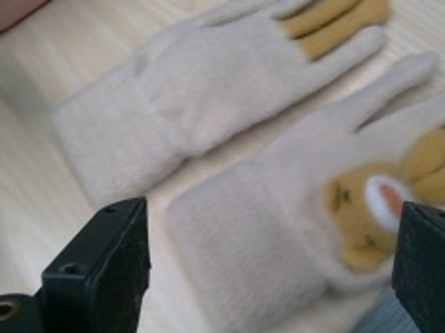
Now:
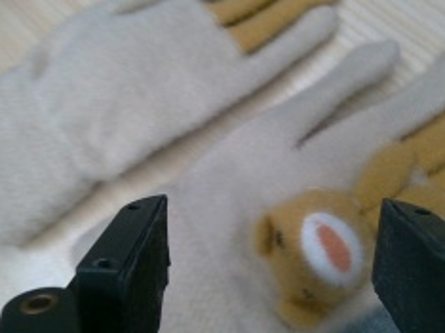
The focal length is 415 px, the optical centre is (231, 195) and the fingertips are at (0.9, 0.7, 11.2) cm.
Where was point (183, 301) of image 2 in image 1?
[264, 248]
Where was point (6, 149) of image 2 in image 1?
[113, 129]
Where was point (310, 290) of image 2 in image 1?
[372, 235]
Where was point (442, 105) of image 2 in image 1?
out of view
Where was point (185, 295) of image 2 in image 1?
[265, 243]
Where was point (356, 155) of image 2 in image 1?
[405, 138]
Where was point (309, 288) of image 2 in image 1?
[371, 233]
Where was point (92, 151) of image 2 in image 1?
[184, 131]
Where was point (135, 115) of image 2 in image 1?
[222, 103]
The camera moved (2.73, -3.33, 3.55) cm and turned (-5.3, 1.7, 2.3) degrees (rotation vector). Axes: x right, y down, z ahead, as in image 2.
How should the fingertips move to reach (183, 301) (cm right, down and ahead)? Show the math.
In image 1: (264, 248)
Lens distortion: small
Corrected for the turn = (264, 248) rotated by (5.3, -1.7, -2.3) degrees = (253, 208)
Shift in y = 208 - 301 = -93 px
Pixels from centre = 208 - 195 = 13 px
Depth = (focal length · move down - pixels from centre · move ahead) / shift = (415 · (-3.33) - 13 · 3.55) / (-93) = (-1381.95 - 46.15) / (-93) = -1428.1 / (-93) = 15.4 cm
Right of the camera = (x - centre x) · depth / focal length = (183 - 231) · 15.4 / 415 = -1.8 cm
Down from the camera = (y - centre y) · depth / focal length = (301 - 195) · 15.4 / 415 = 3.9 cm
From the fingertips = (right, down, depth) - fingertips = (-1.8, 3.9, 15.4) - (0.9, 0.7, 11.2) = (-2.7, 3.2, 4.2) cm
Between the fingers? no
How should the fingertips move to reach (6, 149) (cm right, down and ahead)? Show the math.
In image 1: (113, 129)
Lens distortion: small
Corrected for the turn = (113, 129) rotated by (5.3, -1.7, -2.3) degrees = (94, 93)
Shift in x = 94 - 6 = 88 px
Pixels from centre = 94 - 231 = -137 px
Depth = (focal length · move right - pixels from centre · move ahead) / shift = (415 · 2.73 - (-137) · 3.55) / 88 = (1132.95 - (-486.35)) / 88 = 1619.3 / 88 = 18.4 cm
Right of the camera = (x - centre x) · depth / focal length = (6 - 231) · 18.4 / 415 = -10.0 cm
Down from the camera = (y - centre y) · depth / focal length = (149 - 195) · 18.4 / 415 = -2.0 cm
From the fingertips = (right, down, depth) - fingertips = (-10.0, -2.0, 18.4) - (0.9, 0.7, 11.2) = (-10.9, -2.7, 7.2) cm
Between the fingers? no
